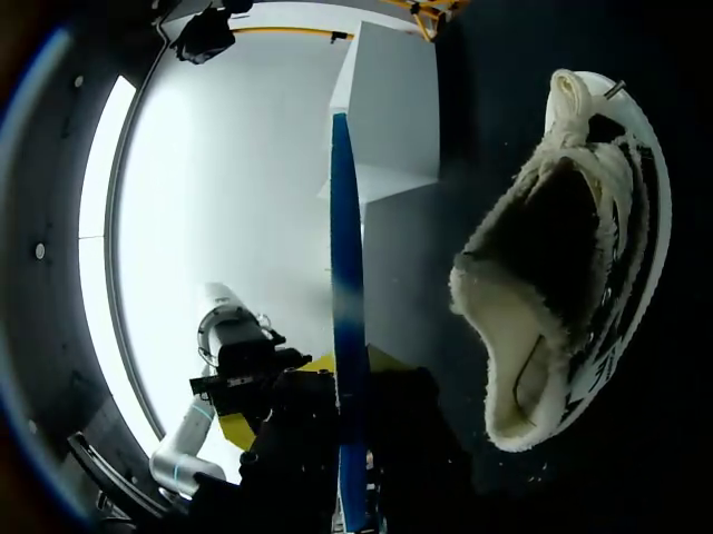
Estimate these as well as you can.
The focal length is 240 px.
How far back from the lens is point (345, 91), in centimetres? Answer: 48.5
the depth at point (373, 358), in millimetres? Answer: 98
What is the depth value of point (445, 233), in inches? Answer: 11.5
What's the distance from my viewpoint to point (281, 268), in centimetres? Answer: 80.7
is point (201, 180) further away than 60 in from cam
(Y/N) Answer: N
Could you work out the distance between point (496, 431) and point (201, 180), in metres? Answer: 0.964
